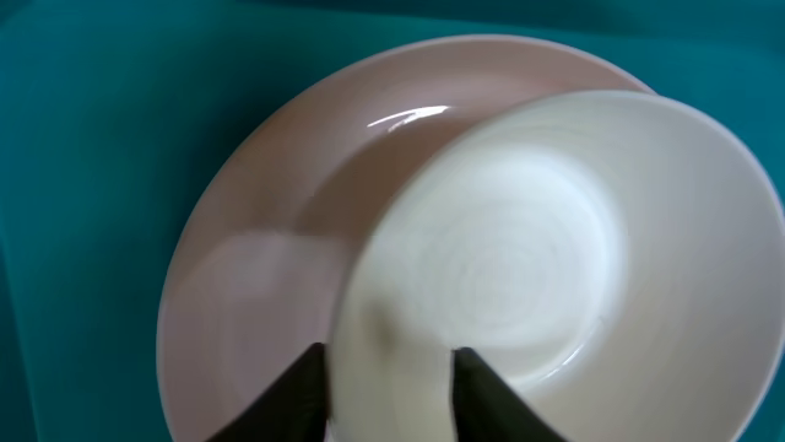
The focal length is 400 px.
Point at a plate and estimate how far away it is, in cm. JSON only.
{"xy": [312, 177], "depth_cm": 11.9}
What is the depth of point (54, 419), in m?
0.13
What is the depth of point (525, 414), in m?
0.06
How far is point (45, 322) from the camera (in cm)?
12.3
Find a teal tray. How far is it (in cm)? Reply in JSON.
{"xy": [142, 81], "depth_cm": 11.2}
